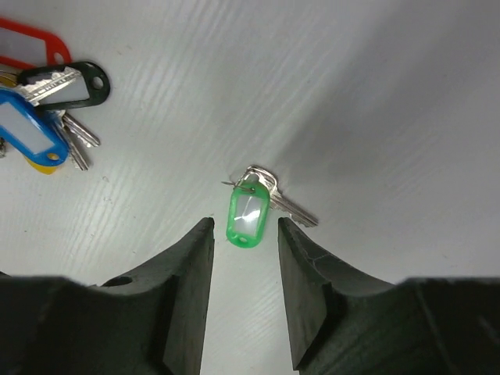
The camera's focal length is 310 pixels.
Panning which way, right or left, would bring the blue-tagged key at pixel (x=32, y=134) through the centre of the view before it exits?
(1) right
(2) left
2
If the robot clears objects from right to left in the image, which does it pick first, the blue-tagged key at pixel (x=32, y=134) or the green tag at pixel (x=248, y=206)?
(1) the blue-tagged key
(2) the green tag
2
